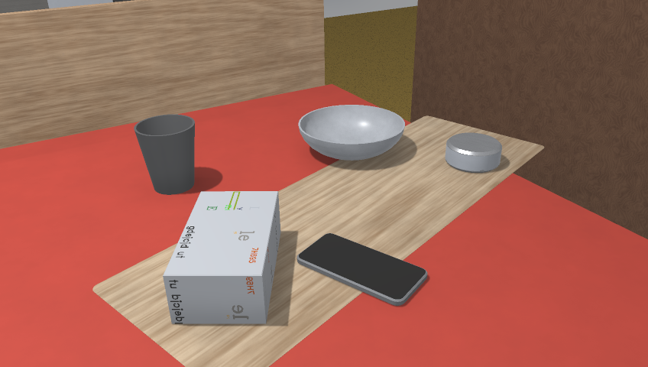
Which lies at a shorter distance from the camera: the phone @ (364,268) or the can @ (473,152)?

the phone

Is the box @ (225,259) or is the bowl @ (351,131) the farther one from the camera?

the bowl

Is point (217,303) farther from the camera than point (351,126), or is it the other way around?

point (351,126)

Estimate depth: point (241,198). No need to be exact.

approx. 662mm

In this picture, how far from the camera is point (193,284)? No need to be exact.

approx. 534mm

